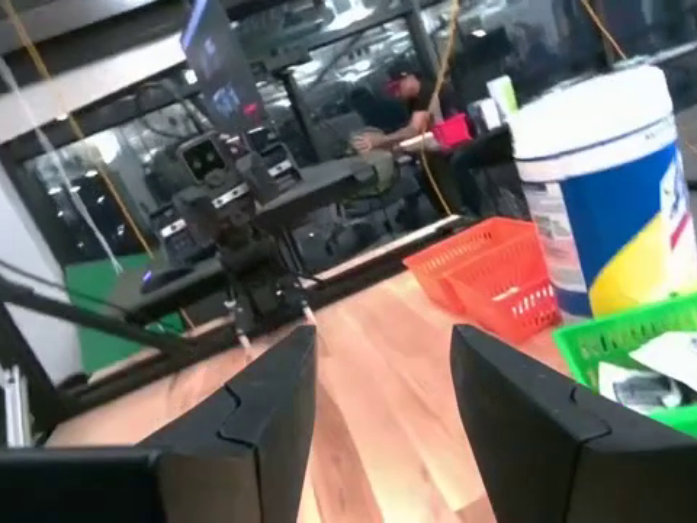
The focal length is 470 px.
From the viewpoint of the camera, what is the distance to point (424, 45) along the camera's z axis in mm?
3635

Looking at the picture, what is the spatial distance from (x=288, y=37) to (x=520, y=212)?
2.421 m

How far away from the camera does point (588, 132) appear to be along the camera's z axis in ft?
1.022

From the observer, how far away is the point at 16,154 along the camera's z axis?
3467 millimetres

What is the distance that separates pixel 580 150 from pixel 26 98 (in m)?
3.967

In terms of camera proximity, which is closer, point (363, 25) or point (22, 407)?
point (22, 407)

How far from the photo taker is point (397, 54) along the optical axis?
11.973ft

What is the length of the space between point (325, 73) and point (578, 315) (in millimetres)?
3592

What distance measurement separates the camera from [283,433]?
0.235 feet

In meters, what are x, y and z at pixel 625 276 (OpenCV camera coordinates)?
(0.200, 0.011, 0.340)

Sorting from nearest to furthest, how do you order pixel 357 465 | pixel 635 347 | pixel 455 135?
pixel 635 347
pixel 357 465
pixel 455 135

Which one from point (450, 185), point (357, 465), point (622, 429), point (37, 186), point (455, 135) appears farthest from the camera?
point (37, 186)

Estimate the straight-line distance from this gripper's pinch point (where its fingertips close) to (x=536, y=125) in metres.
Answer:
0.285

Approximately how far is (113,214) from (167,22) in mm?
1517

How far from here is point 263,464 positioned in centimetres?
6.1

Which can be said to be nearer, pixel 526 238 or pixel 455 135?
pixel 526 238

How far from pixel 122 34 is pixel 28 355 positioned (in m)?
3.430

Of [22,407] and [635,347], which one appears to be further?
[22,407]

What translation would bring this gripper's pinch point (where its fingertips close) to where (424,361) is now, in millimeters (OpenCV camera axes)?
(70, 86, 384)

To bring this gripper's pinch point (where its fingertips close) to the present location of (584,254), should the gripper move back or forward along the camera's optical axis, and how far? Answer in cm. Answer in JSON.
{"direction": "forward", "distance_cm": 23.9}

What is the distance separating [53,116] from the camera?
332.5 centimetres

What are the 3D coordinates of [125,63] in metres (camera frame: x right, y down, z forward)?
(-1.638, -1.455, 3.406)

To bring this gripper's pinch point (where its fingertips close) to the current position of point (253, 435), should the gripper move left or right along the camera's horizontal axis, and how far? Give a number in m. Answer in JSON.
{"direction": "left", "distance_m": 0.022}

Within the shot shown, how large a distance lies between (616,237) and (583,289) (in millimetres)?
50

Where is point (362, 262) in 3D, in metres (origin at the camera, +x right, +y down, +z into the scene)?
(0.025, 0.001, 0.866)

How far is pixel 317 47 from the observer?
11.869 feet

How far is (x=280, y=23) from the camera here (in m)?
3.697
